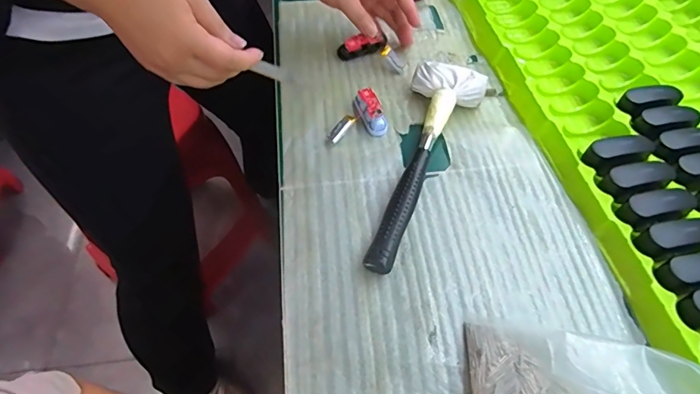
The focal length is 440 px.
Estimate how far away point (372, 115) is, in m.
0.46
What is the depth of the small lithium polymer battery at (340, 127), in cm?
45.9
